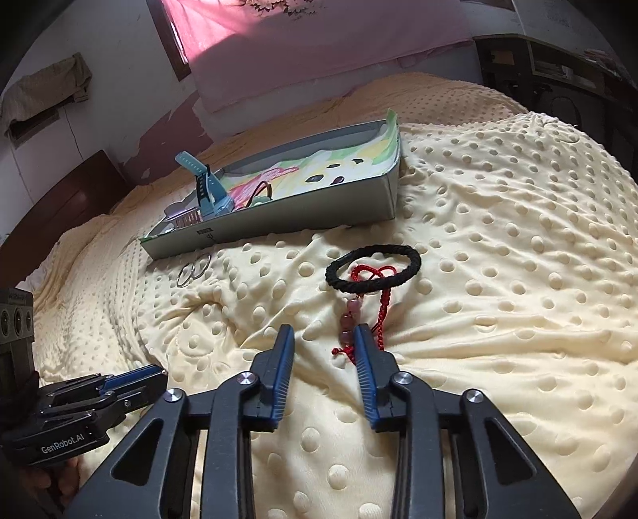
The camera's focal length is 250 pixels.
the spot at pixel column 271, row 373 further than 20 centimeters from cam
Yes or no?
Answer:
no
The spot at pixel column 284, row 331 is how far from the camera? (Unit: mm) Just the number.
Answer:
114
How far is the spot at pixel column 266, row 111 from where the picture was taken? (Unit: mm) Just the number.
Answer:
1004
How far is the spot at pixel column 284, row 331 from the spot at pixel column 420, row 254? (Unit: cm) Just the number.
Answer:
9.6
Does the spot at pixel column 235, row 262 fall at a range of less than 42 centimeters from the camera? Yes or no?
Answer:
yes
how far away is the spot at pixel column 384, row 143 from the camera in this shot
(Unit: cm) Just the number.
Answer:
28.5
